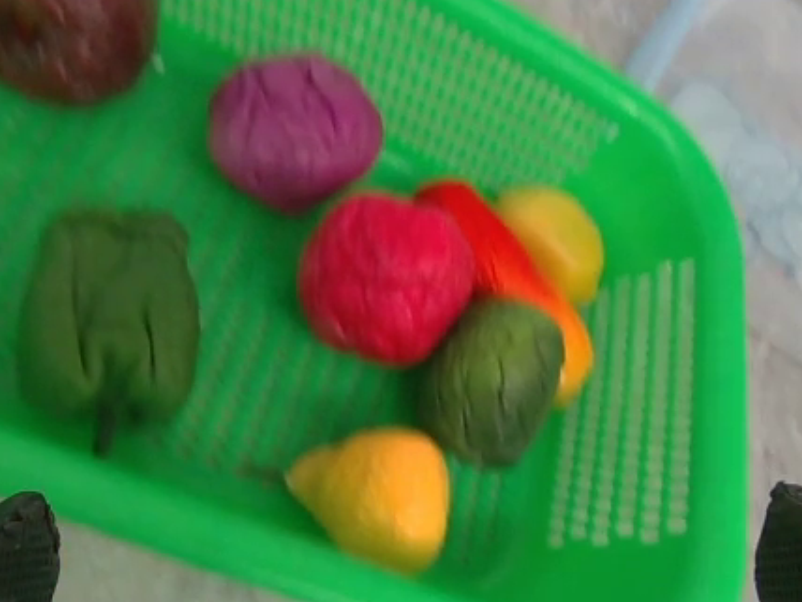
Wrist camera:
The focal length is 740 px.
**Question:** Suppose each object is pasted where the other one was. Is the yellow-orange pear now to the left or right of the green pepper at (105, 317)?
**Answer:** Left

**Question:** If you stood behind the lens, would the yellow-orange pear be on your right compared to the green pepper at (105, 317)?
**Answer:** Yes

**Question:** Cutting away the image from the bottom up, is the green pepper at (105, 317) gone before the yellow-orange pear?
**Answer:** No

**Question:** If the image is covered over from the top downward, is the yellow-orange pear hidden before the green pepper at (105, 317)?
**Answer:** No

